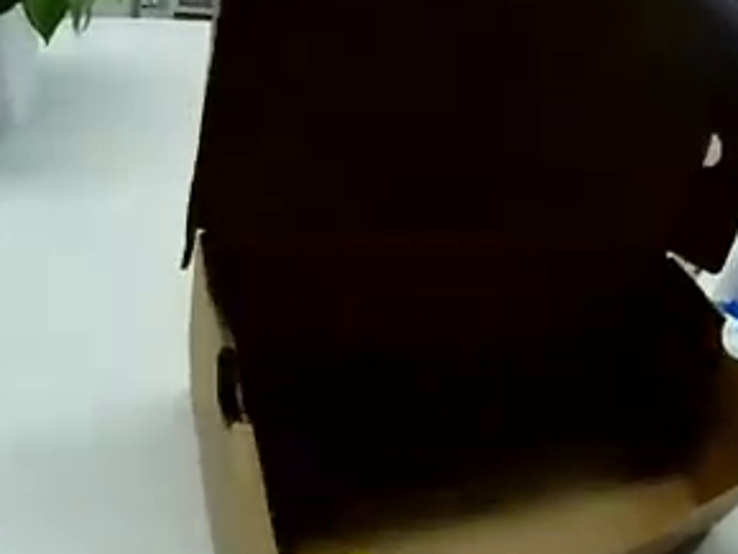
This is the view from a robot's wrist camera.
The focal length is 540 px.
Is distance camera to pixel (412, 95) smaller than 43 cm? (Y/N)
Y
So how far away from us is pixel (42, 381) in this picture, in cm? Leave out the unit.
22.5
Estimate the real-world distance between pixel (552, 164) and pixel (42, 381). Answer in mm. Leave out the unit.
260
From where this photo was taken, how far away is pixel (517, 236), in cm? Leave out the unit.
24.2
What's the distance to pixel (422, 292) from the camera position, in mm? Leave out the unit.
246
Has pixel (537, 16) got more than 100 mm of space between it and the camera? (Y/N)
Y
